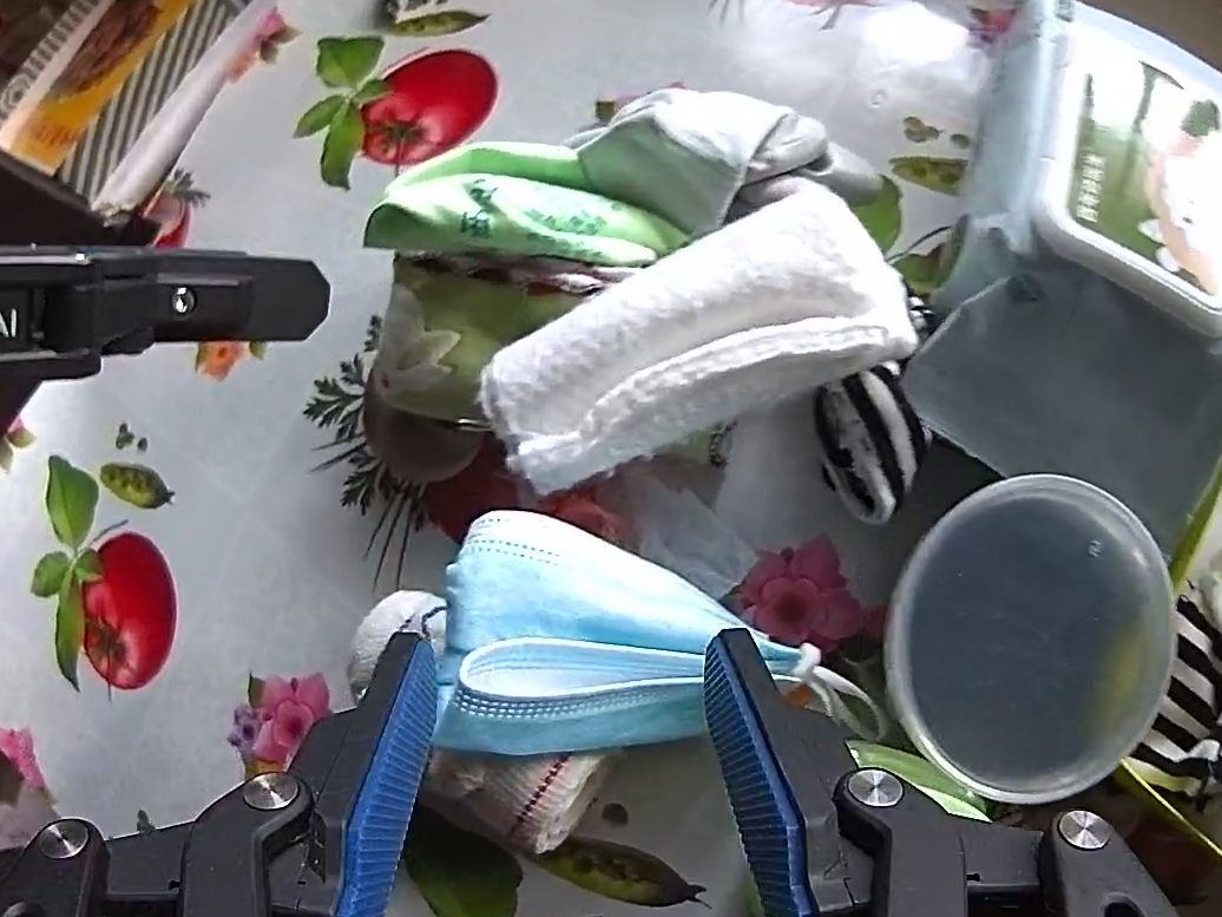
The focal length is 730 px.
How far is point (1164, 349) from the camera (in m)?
0.131
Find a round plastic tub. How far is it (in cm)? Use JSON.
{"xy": [1035, 606], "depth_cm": 13.0}
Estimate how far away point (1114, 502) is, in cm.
12.5
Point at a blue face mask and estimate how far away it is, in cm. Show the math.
Pixel: (576, 642)
Opposite edges: (583, 749), (601, 540)
Span in the image = √((601 - 583)² + (749 - 540)²) = 210 px
True span ≈ 4.9 cm
Distance = focal length × true span / span in the image = 730 × 4.9 / 210 = 17.0 cm
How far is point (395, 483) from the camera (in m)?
0.243
